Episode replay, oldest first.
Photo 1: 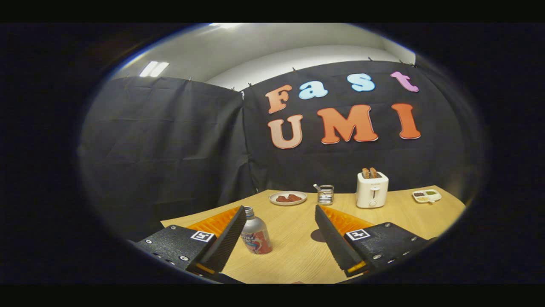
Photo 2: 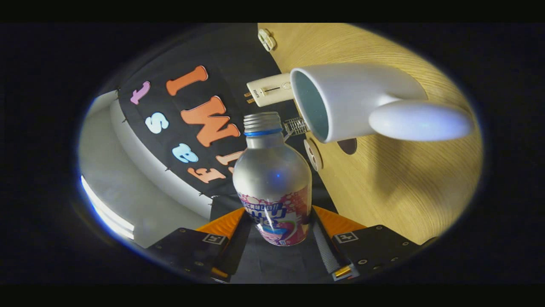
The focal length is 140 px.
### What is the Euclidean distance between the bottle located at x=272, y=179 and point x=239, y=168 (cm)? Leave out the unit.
2.7

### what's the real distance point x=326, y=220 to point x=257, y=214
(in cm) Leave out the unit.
6.0

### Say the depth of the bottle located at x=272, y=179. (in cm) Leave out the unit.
9.4

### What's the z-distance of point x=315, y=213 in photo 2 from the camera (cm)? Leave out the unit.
12.3

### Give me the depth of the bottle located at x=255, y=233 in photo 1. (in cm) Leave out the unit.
25.2

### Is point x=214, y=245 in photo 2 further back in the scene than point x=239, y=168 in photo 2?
no

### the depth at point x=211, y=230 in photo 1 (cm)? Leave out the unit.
7.7

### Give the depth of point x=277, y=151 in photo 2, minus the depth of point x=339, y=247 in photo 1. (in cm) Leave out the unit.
3.8

